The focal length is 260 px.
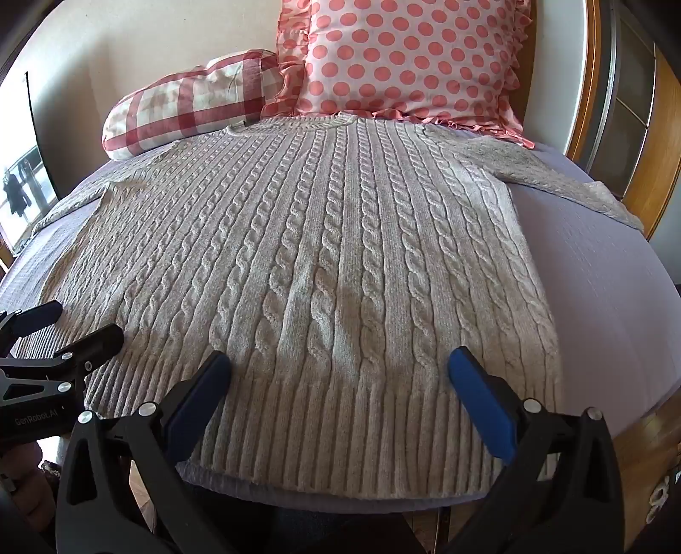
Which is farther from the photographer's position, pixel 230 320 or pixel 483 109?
pixel 483 109

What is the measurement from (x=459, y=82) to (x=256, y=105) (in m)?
0.362

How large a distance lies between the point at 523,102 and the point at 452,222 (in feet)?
1.897

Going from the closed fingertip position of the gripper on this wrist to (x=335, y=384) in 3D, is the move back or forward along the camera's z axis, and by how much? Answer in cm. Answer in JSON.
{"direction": "back", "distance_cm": 3.5}

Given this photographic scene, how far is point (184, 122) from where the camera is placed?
0.349 meters

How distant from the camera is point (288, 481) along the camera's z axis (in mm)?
69

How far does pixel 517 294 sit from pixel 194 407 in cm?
15.6

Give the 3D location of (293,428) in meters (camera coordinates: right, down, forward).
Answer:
(-0.017, 0.055, 0.083)

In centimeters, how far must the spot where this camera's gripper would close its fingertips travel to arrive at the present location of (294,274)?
4.5

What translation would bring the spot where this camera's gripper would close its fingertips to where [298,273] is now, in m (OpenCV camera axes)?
(-0.022, -0.038, 0.001)

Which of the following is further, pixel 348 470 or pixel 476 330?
pixel 476 330

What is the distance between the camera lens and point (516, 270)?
13.0cm

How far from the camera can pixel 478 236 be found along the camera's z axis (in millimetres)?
150

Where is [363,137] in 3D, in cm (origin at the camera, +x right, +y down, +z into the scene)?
(2.6, -16.1, 27.2)

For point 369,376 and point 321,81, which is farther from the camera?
point 321,81

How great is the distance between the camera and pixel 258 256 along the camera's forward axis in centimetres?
14.0

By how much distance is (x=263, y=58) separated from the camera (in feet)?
1.059

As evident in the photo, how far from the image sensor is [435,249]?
0.141 m

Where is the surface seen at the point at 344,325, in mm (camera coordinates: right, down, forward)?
(2, 20, 110)

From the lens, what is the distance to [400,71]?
0.330m

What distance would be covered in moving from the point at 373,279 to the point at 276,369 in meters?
0.062

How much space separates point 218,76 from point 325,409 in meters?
0.505

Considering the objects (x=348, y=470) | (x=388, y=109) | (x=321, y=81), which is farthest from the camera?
(x=388, y=109)

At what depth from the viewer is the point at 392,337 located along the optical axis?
10.7 cm

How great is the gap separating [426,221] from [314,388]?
120 mm

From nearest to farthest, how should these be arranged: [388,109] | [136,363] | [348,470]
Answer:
[348,470] → [136,363] → [388,109]

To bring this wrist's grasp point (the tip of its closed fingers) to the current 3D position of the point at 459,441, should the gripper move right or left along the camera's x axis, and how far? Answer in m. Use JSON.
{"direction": "right", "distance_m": 0.043}
